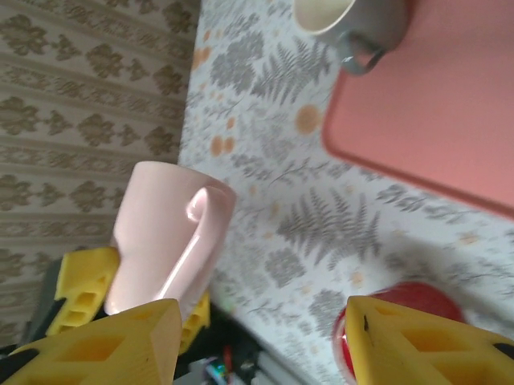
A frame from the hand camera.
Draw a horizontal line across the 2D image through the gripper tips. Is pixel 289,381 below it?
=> yes
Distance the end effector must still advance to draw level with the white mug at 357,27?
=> 0.232 m
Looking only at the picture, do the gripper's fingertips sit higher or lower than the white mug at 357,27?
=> lower
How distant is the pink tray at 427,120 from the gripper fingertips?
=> 0.280 m
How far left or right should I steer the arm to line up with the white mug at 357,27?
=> 0.085 m to the right
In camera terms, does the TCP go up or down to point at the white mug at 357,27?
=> up
